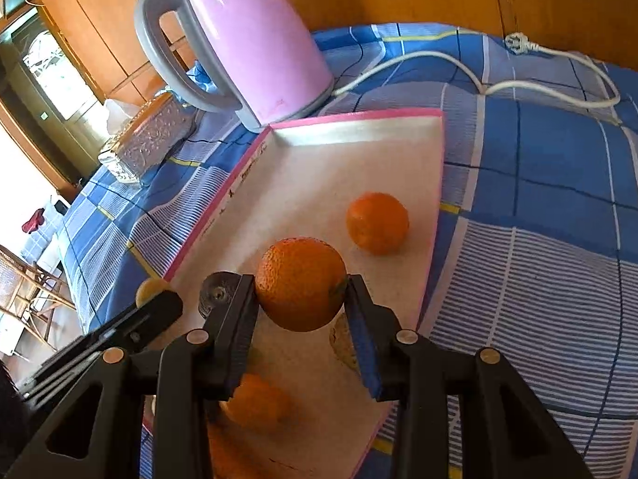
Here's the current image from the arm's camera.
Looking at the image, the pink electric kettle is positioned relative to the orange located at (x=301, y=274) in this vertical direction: up.
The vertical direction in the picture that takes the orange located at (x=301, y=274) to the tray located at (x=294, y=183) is up.
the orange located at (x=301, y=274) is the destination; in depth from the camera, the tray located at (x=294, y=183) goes closer
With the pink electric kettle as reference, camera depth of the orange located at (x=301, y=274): closer.
